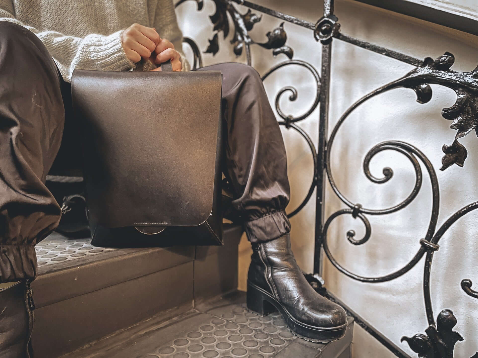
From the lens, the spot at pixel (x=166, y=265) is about 37.7 in away.
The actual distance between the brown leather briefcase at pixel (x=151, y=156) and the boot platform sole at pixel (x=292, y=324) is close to 16.5 in.
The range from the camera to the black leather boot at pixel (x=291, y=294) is 35.6 in.
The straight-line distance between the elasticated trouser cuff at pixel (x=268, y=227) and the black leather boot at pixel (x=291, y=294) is 5.4 in.
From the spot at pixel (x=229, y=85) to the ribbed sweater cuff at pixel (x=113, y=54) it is 9.4 in.
